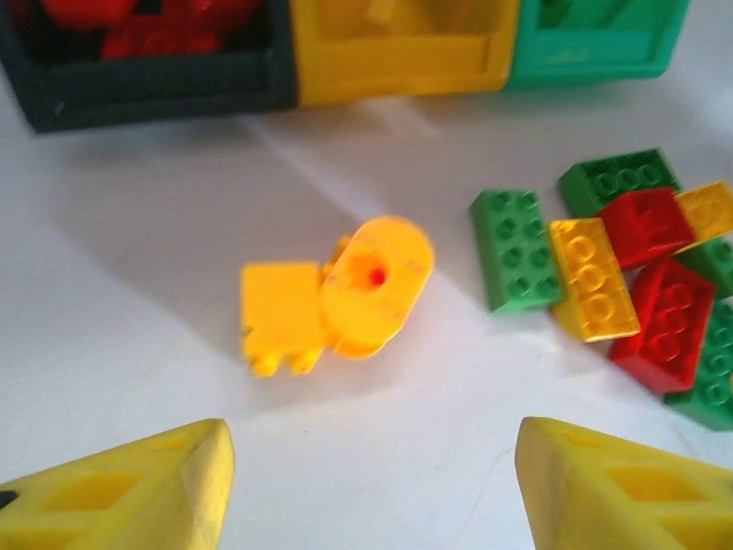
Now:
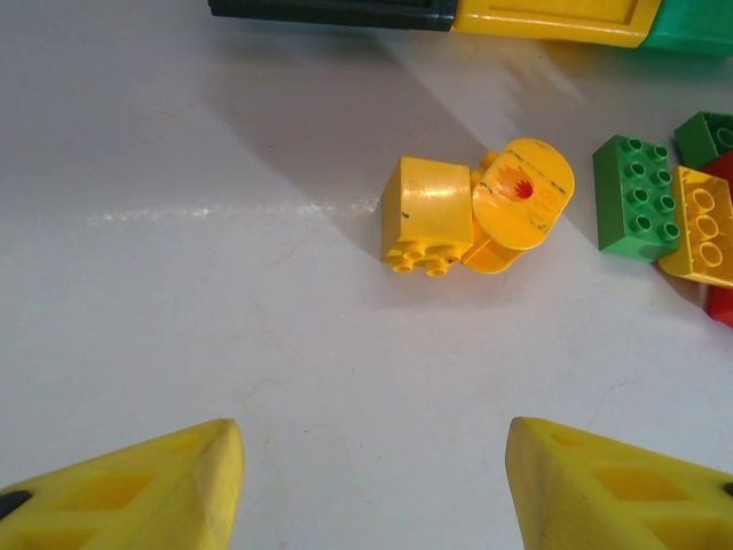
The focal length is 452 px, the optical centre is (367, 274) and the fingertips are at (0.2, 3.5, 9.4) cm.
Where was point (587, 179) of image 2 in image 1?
[467, 234]
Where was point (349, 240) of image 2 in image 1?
[212, 347]
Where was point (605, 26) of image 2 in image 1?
[462, 77]
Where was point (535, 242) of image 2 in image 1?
[392, 331]
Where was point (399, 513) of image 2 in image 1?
out of view
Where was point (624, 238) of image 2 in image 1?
[506, 304]
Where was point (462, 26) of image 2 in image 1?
[308, 101]
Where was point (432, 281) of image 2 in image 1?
[302, 376]
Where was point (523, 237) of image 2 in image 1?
[379, 329]
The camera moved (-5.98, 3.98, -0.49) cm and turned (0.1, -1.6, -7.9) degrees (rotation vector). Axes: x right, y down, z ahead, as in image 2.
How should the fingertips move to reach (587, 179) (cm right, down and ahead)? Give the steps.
Match in image 1: (467, 234)
Lens distortion: small
With the camera's turn undone = (467, 234) rotated by (-0.1, 1.6, 7.9) degrees = (485, 250)
Parallax in x = 485 - 587 = -102 px
Pixels from centre = 485 - 367 = 118 px
Depth = (focal length * move right - pixels from centre * move ahead) / parallax = (452 * (-5.98) - 118 * (-0.49)) / (-102) = (-2702.96 - (-57.82)) / (-102) = -2645.14 / (-102) = 25.9 cm
Right of the camera ~ 12.8 cm
Down from the camera ~ -5.5 cm
From the fingertips = (right, down, depth) - fingertips = (12.8, -5.5, 25.9) - (0.2, 3.5, 9.4) = (12.6, -9.0, 16.5) cm
Would the fingertips close on that exact spot? no
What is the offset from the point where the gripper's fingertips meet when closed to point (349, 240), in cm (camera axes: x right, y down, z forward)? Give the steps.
Match in image 1: (212, 347)
Lens distortion: small
With the camera's turn undone = (212, 347) rotated by (-0.1, 1.6, 7.9) degrees = (217, 326)
Parallax in x = 217 - 349 = -132 px
Pixels from centre = 217 - 367 = -150 px
Depth = (focal length * move right - pixels from centre * move ahead) / parallax = (452 * (-5.98) - (-150) * (-0.49)) / (-132) = (-2702.96 - 73.5) / (-132) = -2776.46 / (-132) = 21.0 cm
Right of the camera = (x - centre x) * depth / focal length = (349 - 367) * 21.0 / 452 = -0.8 cm
Down from the camera = (y - centre y) * depth / focal length = (240 - 274) * 21.0 / 452 = -1.6 cm
From the fingertips = (right, down, depth) - fingertips = (-0.8, -1.6, 21.0) - (0.2, 3.5, 9.4) = (-1.0, -5.1, 11.6) cm
Would the fingertips close on that exact spot? no
